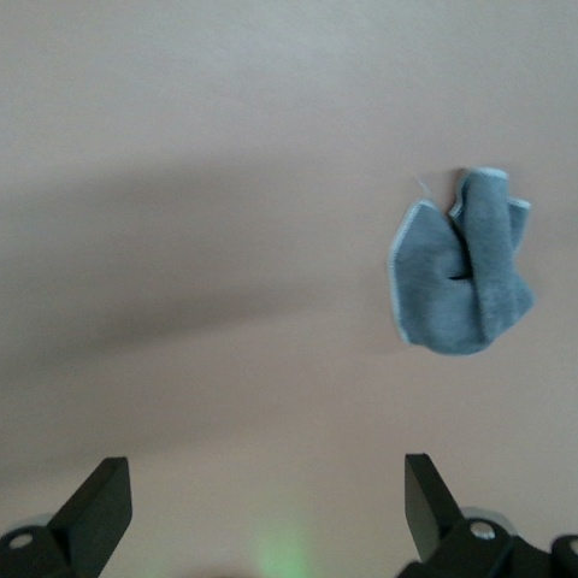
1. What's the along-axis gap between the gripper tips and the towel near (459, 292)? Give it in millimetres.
266 mm
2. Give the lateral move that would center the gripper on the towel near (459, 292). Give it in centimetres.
right 15.9 cm
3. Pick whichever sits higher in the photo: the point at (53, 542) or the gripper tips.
the gripper tips
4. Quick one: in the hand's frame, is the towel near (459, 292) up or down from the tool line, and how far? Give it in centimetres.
up 2.8 cm
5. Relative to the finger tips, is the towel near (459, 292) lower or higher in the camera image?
higher
